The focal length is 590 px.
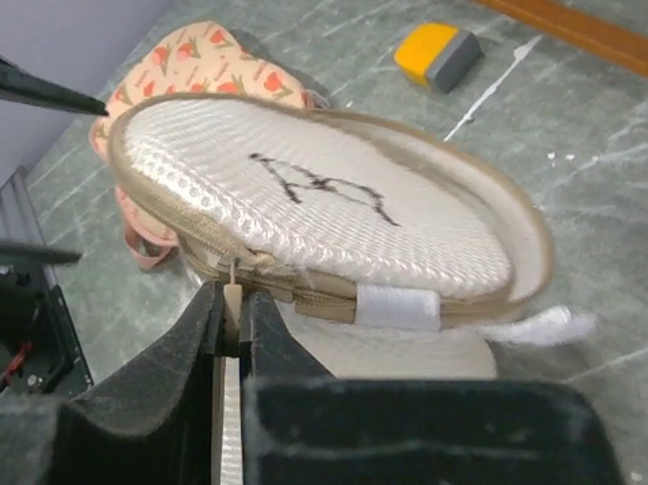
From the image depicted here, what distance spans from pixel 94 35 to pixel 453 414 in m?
0.82

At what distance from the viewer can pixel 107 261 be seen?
1.864 feet

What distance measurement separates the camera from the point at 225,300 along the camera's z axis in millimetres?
124

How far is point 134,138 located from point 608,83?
0.31 metres

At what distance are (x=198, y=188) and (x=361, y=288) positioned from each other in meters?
0.05

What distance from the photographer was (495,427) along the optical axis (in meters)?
0.03

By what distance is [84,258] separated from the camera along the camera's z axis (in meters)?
0.59

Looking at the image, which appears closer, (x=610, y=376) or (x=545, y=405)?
(x=545, y=405)

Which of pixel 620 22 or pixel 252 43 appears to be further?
pixel 252 43

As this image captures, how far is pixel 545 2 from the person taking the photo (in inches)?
15.60

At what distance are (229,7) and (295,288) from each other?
0.60 m

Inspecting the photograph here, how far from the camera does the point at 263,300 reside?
0.12m

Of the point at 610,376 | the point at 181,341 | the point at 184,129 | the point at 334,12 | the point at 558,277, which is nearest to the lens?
the point at 181,341

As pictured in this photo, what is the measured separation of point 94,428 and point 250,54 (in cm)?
53.8

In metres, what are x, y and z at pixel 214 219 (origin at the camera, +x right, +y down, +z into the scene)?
(-0.029, -0.006, 0.150)

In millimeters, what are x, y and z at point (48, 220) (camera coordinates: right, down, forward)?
(-332, -26, 673)

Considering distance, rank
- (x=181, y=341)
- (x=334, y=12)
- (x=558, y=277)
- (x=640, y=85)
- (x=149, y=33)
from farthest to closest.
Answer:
1. (x=149, y=33)
2. (x=334, y=12)
3. (x=640, y=85)
4. (x=558, y=277)
5. (x=181, y=341)

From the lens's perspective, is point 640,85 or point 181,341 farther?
point 640,85

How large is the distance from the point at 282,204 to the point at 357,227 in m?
0.02

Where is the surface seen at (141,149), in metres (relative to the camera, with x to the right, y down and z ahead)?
(-0.053, -0.027, 0.164)

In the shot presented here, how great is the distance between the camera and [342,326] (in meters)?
0.16

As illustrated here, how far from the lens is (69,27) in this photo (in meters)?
0.72

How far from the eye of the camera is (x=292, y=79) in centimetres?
48.8
